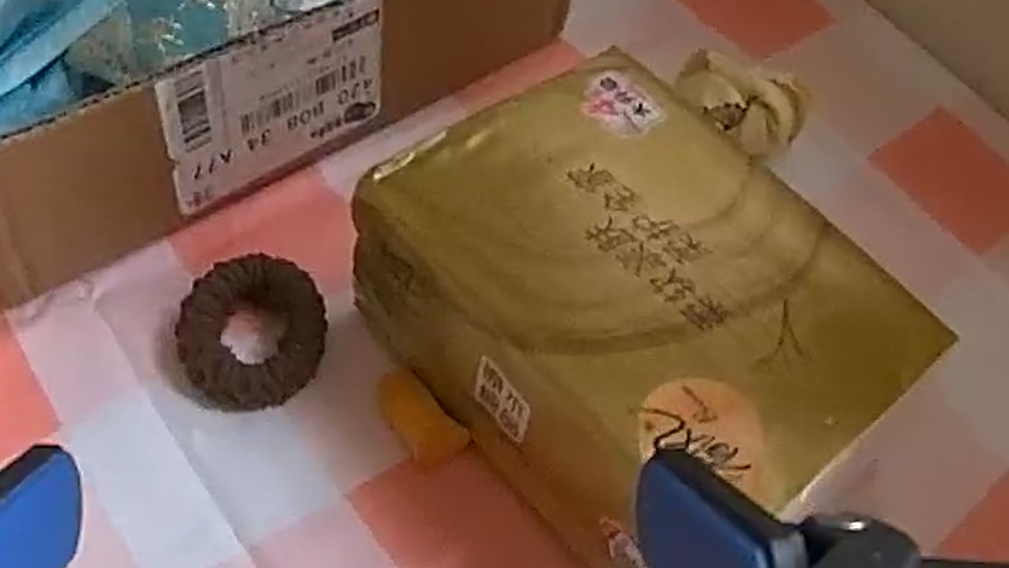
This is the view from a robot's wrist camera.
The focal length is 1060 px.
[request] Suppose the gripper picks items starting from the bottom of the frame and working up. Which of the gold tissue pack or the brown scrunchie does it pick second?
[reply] The gold tissue pack
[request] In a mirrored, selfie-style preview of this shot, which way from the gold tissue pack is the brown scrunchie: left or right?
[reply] Right
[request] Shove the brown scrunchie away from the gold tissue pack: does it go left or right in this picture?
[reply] Left
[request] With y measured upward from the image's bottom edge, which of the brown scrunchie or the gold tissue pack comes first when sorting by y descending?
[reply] The gold tissue pack
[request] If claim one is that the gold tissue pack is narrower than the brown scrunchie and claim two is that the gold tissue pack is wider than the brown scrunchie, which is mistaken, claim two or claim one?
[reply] Claim one
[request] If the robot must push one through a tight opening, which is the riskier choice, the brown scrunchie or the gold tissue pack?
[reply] The gold tissue pack
